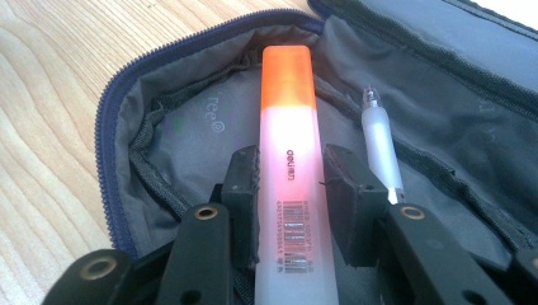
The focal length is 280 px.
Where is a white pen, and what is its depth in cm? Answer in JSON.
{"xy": [380, 144], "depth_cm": 11.5}
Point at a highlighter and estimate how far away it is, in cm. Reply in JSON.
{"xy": [288, 127], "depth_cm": 9.8}
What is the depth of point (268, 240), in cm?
8.2
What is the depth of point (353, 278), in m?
0.102
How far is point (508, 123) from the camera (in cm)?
11.1
